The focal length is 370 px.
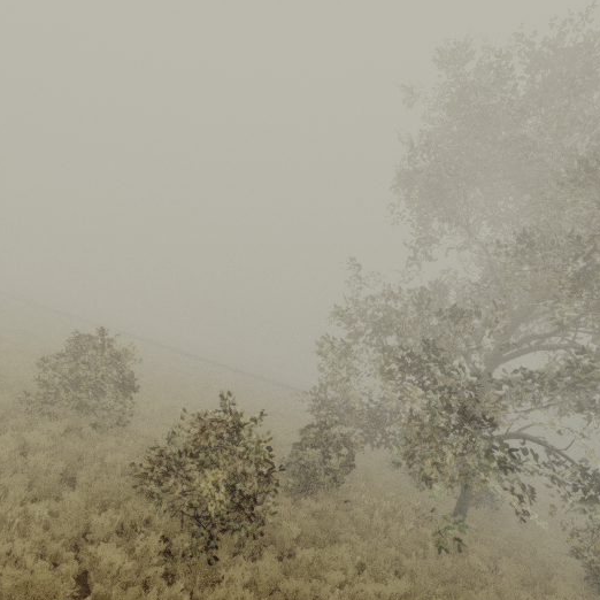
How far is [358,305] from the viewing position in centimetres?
1552

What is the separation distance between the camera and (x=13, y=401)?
439 inches

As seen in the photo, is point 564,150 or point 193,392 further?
point 193,392

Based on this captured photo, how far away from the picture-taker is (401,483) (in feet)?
55.4

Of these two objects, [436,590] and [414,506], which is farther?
[414,506]

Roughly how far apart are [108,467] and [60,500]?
1.83m

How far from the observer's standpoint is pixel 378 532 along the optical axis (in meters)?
11.0

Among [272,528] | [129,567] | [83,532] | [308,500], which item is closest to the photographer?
[129,567]

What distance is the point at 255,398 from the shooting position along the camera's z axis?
27438 millimetres

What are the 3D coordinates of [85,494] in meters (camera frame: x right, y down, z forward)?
(-4.57, 4.19, 7.78)

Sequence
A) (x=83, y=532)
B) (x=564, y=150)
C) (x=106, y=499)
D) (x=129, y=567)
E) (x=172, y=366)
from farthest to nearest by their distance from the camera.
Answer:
(x=172, y=366), (x=564, y=150), (x=106, y=499), (x=83, y=532), (x=129, y=567)

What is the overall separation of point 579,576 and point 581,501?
6.31m

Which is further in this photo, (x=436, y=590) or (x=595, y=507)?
(x=595, y=507)

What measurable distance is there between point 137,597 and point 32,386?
10.5 meters

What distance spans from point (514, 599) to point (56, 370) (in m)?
14.3

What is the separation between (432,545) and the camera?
35.0 ft

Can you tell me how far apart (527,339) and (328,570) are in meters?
10.3

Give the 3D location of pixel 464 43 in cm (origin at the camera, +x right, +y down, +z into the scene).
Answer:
(584, -899, 1329)

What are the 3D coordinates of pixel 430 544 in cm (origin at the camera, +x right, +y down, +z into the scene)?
(395, 741, 1065)

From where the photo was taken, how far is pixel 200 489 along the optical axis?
678 cm

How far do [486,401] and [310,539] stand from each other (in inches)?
219

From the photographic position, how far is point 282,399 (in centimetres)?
3155
